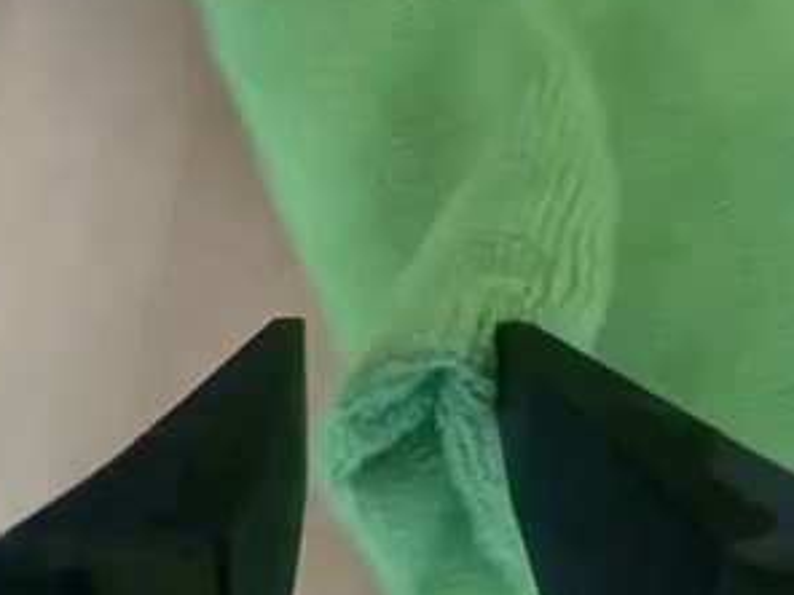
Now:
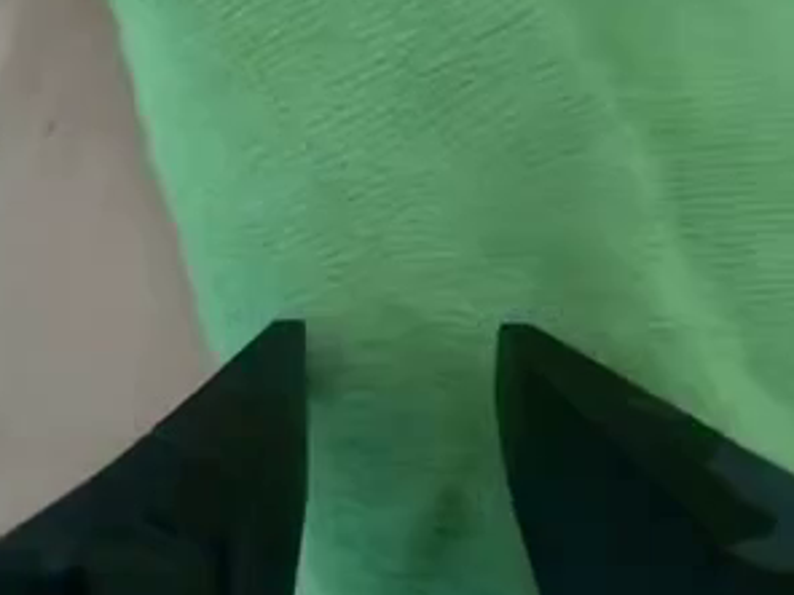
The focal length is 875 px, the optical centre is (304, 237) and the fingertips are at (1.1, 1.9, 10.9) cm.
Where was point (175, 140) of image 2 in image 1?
[293, 180]
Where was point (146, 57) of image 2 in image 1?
[262, 124]
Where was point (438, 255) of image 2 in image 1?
[463, 265]
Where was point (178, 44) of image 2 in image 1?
[282, 108]
